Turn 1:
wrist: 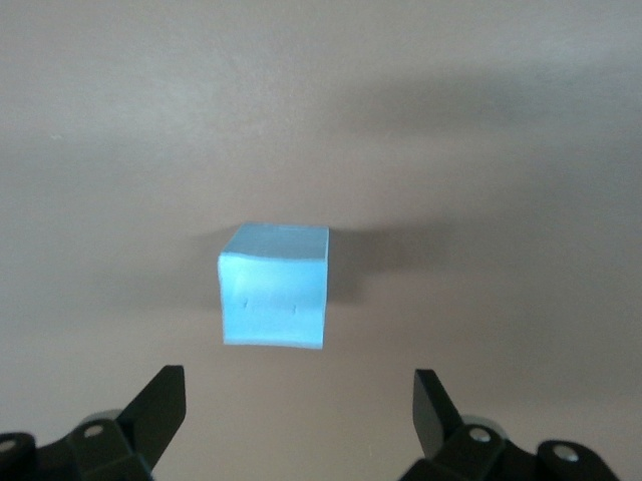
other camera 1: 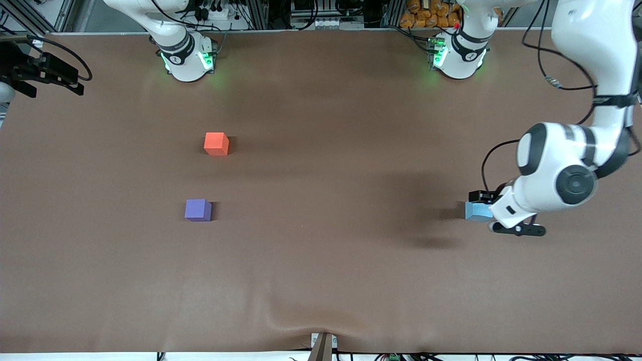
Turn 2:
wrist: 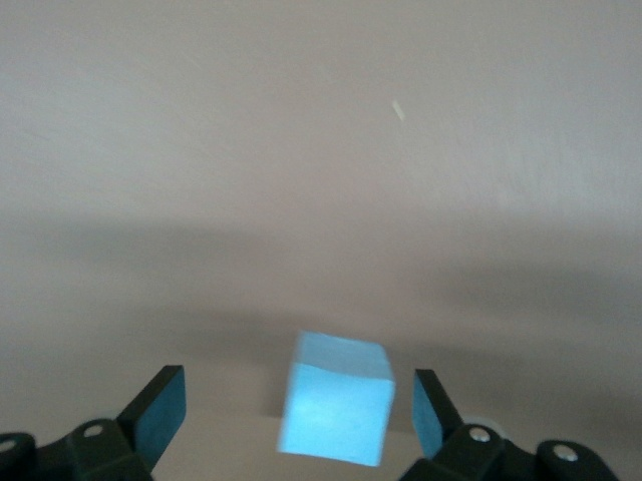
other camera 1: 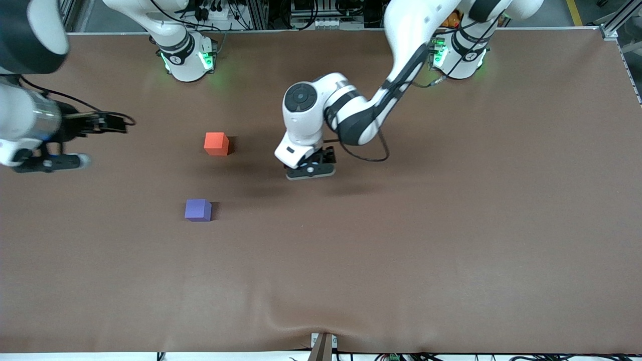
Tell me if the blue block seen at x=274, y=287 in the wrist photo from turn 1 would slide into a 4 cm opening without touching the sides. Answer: Nope
